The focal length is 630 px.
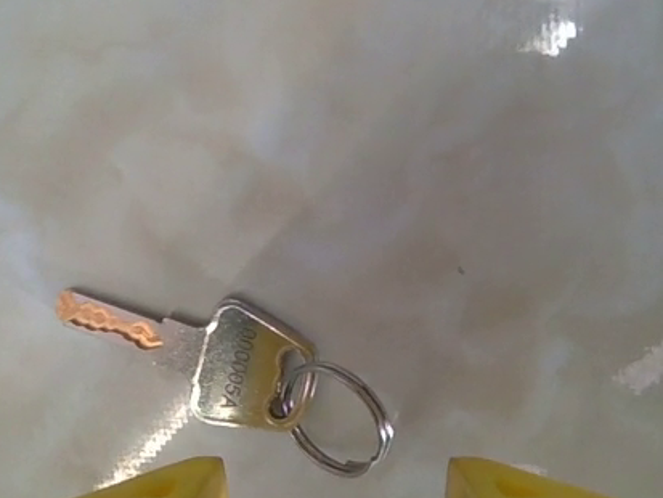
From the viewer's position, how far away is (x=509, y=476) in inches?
3.27

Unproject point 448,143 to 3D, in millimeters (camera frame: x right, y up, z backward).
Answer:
(19, 17, -104)

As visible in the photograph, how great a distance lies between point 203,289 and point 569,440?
7.1 centimetres

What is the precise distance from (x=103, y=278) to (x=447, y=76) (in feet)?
0.242

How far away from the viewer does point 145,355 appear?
0.402 feet

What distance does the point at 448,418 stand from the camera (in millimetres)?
113

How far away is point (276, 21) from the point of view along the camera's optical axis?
0.347 ft

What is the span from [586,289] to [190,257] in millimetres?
70

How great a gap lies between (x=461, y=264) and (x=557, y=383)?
0.087 ft

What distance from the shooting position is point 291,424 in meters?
0.119

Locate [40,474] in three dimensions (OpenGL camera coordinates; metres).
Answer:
(-0.062, -0.048, -0.133)

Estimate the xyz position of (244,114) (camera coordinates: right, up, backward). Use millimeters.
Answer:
(-15, 23, -110)

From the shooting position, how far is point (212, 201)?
0.114 metres

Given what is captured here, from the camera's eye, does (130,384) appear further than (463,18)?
Yes

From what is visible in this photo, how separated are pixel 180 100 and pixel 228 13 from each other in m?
0.017

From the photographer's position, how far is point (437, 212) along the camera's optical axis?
10.6 cm

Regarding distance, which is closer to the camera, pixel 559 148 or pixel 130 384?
pixel 559 148

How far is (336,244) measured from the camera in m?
0.111

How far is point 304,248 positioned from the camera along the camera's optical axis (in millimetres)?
112

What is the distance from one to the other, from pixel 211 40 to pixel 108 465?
0.284 ft
